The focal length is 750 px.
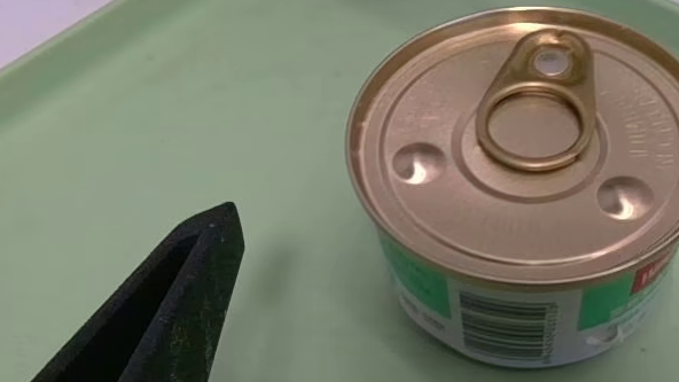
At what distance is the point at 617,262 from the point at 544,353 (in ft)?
0.09

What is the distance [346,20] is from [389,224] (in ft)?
0.35

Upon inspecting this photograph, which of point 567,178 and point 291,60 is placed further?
point 291,60

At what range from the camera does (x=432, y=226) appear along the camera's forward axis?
0.413 ft

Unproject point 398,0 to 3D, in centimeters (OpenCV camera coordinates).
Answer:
(1.8, -5.5, 22.1)

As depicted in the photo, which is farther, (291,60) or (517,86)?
(291,60)

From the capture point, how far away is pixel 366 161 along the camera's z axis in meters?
0.14

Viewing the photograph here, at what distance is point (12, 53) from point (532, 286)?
0.18 m

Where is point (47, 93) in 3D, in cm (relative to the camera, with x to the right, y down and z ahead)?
(-7.6, -2.5, 21.5)

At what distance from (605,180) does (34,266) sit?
0.13 m

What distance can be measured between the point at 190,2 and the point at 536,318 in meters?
0.15

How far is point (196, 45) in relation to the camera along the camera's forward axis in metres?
0.22

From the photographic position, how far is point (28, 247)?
0.18m

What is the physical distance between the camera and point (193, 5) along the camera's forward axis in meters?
0.23

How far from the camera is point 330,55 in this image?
0.21 meters

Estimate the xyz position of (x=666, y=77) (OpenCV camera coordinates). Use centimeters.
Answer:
(6.2, -2.2, 13.6)

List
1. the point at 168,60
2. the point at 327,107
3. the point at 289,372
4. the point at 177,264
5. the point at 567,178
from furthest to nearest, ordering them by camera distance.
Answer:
1. the point at 168,60
2. the point at 327,107
3. the point at 289,372
4. the point at 567,178
5. the point at 177,264

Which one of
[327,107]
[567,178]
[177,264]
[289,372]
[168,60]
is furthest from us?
[168,60]

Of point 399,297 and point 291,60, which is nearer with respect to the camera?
point 399,297

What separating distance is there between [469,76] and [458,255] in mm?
42

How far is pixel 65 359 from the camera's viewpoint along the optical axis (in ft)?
0.29

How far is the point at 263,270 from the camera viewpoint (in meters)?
0.17

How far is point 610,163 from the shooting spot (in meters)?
0.13
